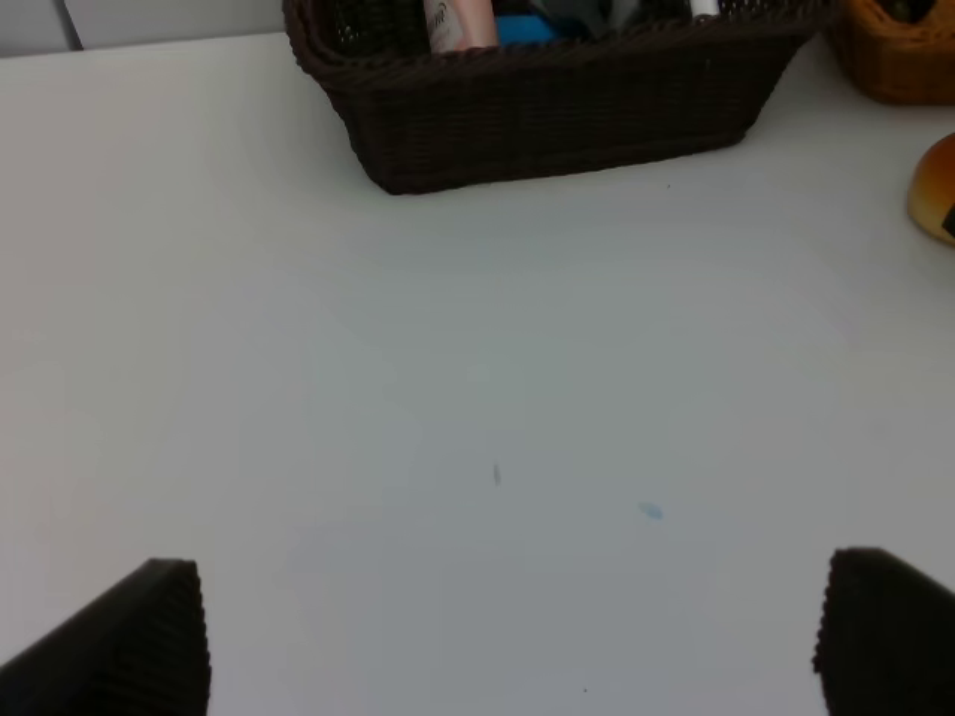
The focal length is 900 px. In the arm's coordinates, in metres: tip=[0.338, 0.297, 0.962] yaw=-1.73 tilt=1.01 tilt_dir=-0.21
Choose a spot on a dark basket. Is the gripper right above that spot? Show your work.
Dark basket: pixel (552, 91)
Going straight down, the gripper lands: below the image
Gap right in the image ≈ 0.053 m
Gap up in the image ≈ 0.355 m
Image right, in the arm's axes = (cos(yaw), sin(yaw)) = (cos(-1.73), sin(-1.73)) = (-0.159, -0.987)
Image up, in the arm's axes = (-sin(yaw), cos(yaw)) = (0.987, -0.159)
Move = gap right × image right + gap up × image up = 0.053 × (-0.159, -0.987) + 0.355 × (0.987, -0.159) = (0.342, -0.109) m
New position = tip + move = (0.338, 0.297) + (0.342, -0.109) = (0.680, 0.188) m
Distance to move = √(0.342² + (-0.109)²) = 0.359 m
Lined up (within 0.02 m)? 0.359 ≥ 0.02, so no
